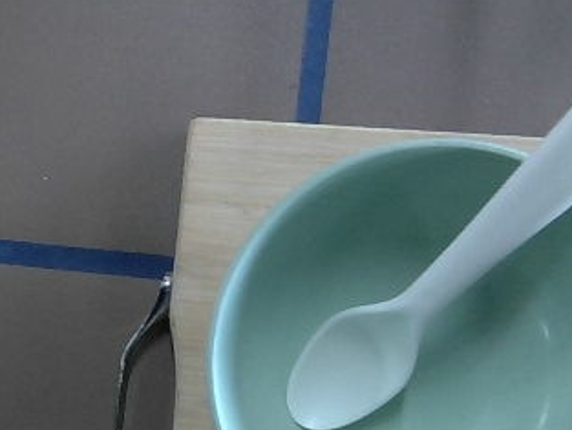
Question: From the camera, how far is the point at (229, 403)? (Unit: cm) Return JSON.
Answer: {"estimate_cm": 25.5}

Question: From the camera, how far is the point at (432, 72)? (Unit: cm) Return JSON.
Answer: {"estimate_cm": 35.6}

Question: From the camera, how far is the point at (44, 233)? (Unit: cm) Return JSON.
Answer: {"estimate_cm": 34.1}

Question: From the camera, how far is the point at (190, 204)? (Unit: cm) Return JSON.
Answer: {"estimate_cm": 32.9}

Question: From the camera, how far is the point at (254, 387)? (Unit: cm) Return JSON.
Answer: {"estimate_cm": 27.5}

